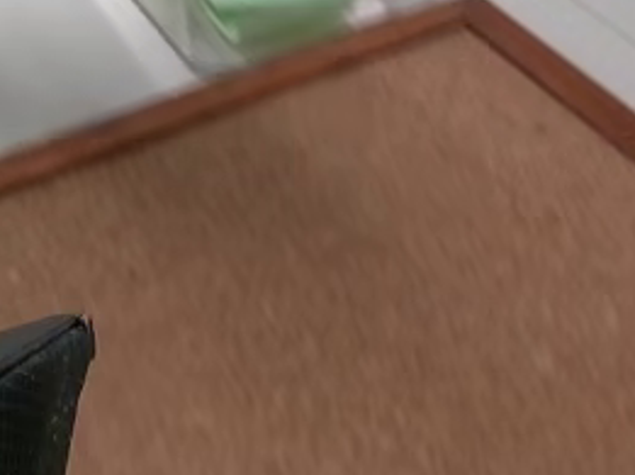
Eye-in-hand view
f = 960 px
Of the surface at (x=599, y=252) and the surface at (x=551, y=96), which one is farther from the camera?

The surface at (x=551, y=96).

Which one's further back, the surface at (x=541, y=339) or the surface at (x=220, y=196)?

The surface at (x=220, y=196).

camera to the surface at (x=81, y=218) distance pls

Approximately 300mm.

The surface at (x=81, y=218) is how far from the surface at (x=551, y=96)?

Approximately 171mm.

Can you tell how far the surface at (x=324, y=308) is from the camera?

Approximately 274mm.

